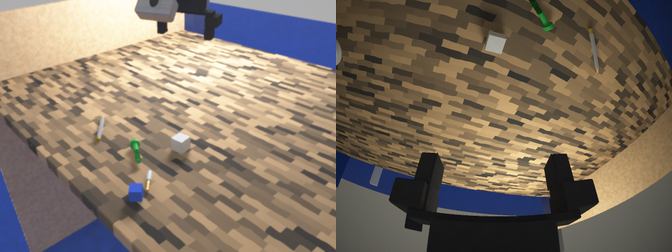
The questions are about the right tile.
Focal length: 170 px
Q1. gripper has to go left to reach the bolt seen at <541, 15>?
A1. No.

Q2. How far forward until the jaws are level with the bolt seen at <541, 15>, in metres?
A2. 0.245 m.

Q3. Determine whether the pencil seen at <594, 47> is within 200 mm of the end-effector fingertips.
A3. No.

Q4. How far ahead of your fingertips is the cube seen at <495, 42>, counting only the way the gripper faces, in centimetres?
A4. 22.8 cm.

